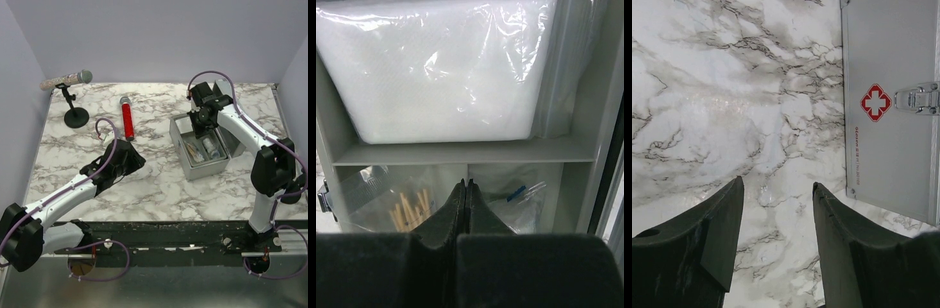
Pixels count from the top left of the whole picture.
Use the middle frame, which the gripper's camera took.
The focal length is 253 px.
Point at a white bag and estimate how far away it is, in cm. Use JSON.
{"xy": [431, 70], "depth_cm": 11.5}
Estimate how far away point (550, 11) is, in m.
0.10
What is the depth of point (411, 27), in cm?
10.6
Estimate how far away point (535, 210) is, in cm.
18.4
